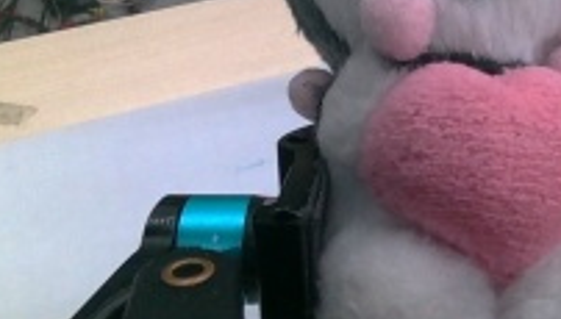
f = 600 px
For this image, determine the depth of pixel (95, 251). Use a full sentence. Along the camera's viewing axis, pixel (95, 251) is 0.268 metres out.
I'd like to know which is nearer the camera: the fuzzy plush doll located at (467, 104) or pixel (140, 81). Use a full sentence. In the depth comparison of the fuzzy plush doll located at (467, 104) and pixel (140, 81), the closer one is the fuzzy plush doll located at (467, 104).
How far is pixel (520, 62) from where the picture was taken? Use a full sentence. The photo places pixel (520, 62) at a depth of 0.063 metres.
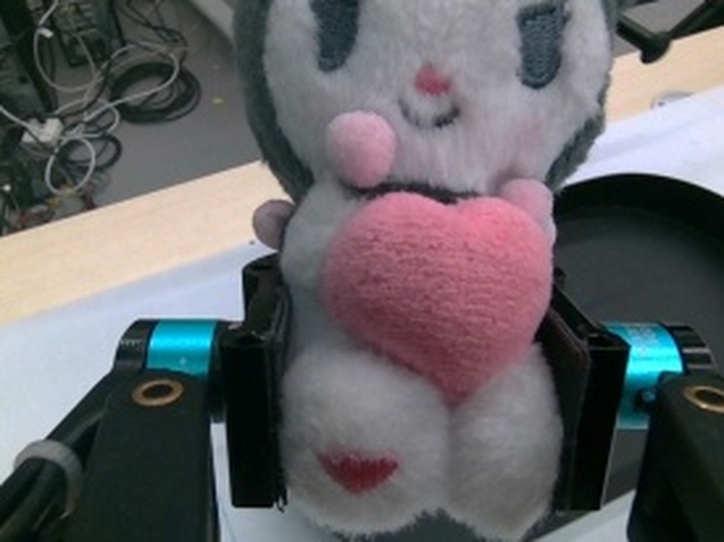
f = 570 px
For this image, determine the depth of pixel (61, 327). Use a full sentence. Along the camera's viewing axis, pixel (61, 327) is 0.303 metres out.
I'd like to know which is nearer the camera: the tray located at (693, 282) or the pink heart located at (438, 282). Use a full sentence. In the depth comparison of the tray located at (693, 282) and the pink heart located at (438, 282), the closer one is the pink heart.
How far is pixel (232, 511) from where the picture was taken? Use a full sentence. The photo places pixel (232, 511) at a depth of 0.254 metres.
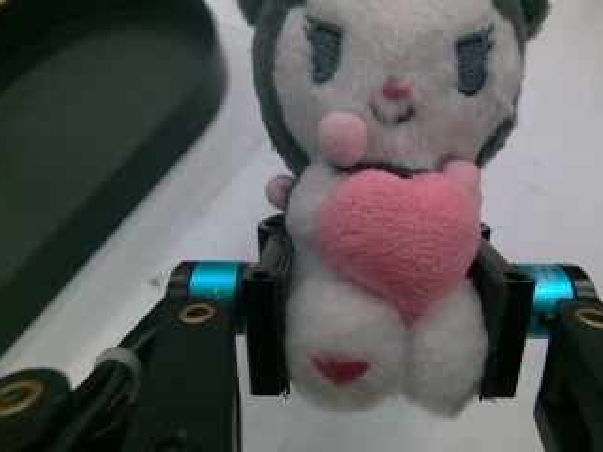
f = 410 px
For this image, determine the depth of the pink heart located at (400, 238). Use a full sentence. Along the camera's viewing axis, the pink heart located at (400, 238) is 0.056 metres out.
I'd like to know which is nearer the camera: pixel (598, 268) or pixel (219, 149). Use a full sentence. In the depth comparison of pixel (598, 268) and pixel (219, 149), the closer one is pixel (598, 268).
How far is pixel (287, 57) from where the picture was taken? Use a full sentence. The photo places pixel (287, 57) at a depth of 0.067 metres.
